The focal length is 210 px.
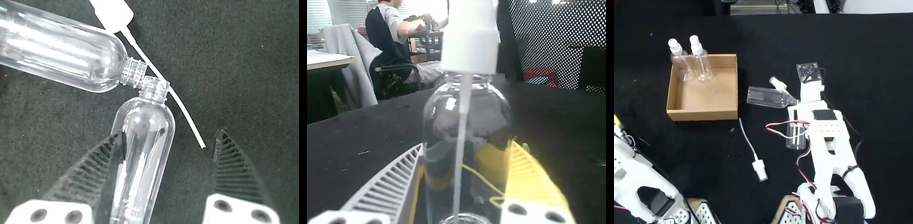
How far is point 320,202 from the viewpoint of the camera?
0.566ft

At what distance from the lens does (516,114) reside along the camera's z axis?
0.308 meters

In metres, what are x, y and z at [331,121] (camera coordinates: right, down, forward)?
(-0.178, 0.018, 0.316)

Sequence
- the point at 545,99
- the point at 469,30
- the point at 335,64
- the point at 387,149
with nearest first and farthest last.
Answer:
the point at 469,30, the point at 387,149, the point at 545,99, the point at 335,64

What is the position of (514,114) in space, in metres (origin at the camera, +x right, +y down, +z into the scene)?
(0.092, 0.007, 0.310)

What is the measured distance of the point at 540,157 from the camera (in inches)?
8.37

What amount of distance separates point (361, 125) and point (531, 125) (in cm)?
23.1

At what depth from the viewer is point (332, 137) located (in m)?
0.271

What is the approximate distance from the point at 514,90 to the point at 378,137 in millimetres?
262

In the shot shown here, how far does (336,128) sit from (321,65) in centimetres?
103.8

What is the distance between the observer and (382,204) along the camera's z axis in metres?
0.080

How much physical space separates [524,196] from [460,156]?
0.096ft

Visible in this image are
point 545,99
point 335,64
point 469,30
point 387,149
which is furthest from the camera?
point 335,64

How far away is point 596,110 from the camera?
12.05 inches

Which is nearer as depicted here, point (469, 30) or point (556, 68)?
point (469, 30)

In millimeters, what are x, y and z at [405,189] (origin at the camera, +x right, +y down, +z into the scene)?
(-19, 33, 89)

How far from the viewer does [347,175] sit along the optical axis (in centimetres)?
20.2

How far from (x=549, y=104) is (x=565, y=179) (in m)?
0.176

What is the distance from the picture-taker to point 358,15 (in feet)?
8.250

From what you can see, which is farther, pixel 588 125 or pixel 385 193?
pixel 588 125

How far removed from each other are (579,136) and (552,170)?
0.078m

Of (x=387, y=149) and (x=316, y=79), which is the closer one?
(x=387, y=149)

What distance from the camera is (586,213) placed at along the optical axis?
0.492 ft
